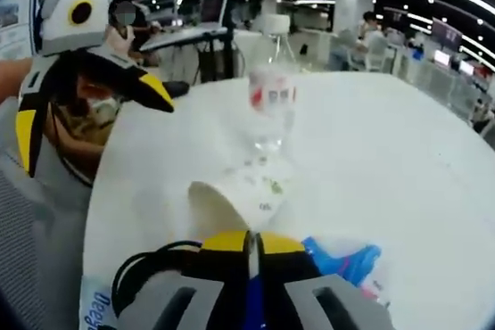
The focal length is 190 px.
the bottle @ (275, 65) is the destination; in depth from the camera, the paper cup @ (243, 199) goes farther
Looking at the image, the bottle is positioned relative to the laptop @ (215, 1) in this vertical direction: down.
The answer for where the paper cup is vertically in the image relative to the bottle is down.
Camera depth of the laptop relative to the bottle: farther.
